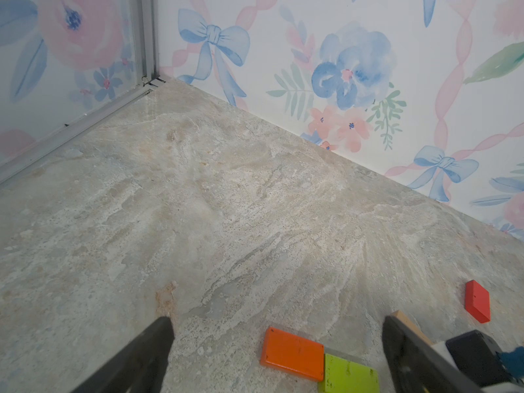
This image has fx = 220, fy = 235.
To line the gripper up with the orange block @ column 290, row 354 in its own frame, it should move 1.2 centimetres to the right and 13.0 centimetres down.
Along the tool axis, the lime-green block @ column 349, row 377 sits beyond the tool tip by 5.6 centimetres.
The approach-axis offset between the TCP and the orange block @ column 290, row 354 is 6.3 centimetres.
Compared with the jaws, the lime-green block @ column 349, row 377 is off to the right.
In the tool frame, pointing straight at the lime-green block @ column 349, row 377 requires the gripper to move down.
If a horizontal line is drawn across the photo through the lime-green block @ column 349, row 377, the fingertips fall above it.
